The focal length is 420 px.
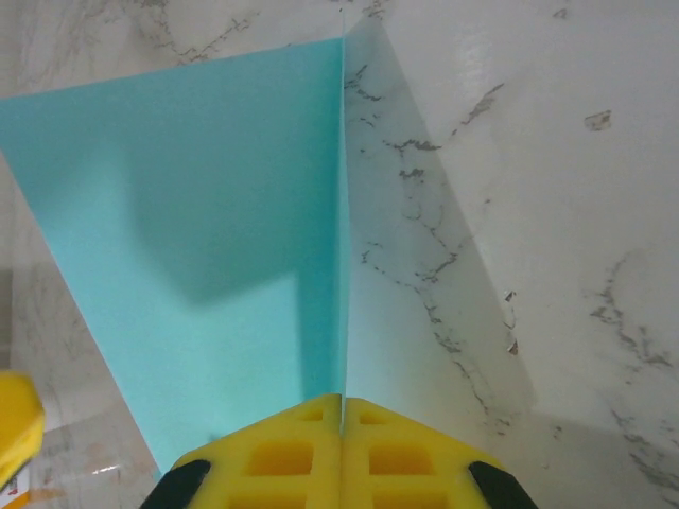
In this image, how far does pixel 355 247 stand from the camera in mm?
113

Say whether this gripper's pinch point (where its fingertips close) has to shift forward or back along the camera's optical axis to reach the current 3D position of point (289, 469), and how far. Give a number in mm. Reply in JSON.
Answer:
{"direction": "back", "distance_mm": 21}

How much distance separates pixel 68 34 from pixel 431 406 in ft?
1.241

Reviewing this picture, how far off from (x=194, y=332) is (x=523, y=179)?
0.096m

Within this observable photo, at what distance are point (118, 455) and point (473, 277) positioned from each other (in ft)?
0.801

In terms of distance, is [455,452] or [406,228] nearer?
[455,452]

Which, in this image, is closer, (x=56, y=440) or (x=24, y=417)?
(x=24, y=417)

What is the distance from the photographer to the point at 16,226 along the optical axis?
47.0cm

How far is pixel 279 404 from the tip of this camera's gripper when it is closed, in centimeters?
3.8

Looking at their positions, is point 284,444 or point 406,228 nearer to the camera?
point 284,444

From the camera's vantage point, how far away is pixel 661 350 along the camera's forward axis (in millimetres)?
67

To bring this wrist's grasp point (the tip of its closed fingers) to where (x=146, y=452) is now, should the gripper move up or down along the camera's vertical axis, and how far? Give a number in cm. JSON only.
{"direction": "down", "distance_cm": 6.3}

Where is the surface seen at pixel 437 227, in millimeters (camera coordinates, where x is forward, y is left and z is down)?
(95, -22, -7)

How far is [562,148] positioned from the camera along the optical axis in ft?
0.253

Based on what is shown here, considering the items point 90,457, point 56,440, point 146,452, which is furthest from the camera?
point 56,440

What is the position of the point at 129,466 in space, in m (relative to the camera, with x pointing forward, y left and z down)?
(0.227, 0.115, 0.114)

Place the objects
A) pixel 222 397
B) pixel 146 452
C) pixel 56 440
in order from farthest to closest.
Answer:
pixel 56 440 → pixel 146 452 → pixel 222 397

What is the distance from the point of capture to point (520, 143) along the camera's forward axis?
8.2 centimetres

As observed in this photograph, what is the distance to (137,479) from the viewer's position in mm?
220

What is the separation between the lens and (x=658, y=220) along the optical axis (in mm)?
67

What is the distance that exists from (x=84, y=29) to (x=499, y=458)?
355mm

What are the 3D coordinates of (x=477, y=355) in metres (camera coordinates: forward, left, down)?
(0.089, -0.029, 0.021)

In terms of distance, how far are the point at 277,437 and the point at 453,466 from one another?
1.15 inches

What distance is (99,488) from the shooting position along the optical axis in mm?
265

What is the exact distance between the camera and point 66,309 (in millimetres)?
320

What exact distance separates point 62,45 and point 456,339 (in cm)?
39.0

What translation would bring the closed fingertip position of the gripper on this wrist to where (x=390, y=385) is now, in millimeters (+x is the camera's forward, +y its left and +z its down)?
(11, -12, -4)
